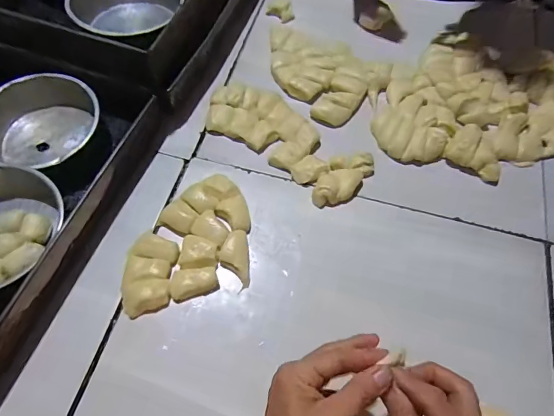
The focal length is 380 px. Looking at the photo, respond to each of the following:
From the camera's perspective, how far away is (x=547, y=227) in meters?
0.514

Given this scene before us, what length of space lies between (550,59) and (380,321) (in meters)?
0.521

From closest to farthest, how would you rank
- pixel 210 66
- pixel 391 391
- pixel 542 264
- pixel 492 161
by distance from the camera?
pixel 391 391, pixel 542 264, pixel 492 161, pixel 210 66

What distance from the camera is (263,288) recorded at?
46.1cm

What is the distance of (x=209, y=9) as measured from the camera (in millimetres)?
573

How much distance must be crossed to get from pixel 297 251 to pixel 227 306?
11.1 centimetres

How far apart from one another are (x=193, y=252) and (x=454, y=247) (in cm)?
33.8

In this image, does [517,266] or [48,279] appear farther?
[517,266]

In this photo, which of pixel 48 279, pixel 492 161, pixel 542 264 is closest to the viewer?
pixel 48 279

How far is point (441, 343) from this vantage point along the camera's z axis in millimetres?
457

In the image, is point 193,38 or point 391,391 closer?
point 391,391

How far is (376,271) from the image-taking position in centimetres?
48.6

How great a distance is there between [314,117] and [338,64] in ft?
0.385

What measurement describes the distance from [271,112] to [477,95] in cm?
32.5

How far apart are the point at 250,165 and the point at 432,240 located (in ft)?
0.885

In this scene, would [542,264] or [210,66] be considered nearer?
[542,264]

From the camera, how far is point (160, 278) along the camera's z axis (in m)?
0.446

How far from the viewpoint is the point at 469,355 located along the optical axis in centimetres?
44.9

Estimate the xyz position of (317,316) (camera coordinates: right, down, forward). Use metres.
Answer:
(0.048, 0.130, 0.454)

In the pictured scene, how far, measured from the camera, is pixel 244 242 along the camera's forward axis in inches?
18.83

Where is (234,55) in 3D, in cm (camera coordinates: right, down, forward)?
(-7.3, -26.0, 65.6)

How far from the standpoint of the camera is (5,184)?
488mm

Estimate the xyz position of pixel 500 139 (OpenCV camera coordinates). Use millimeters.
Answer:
(328, -100, 557)
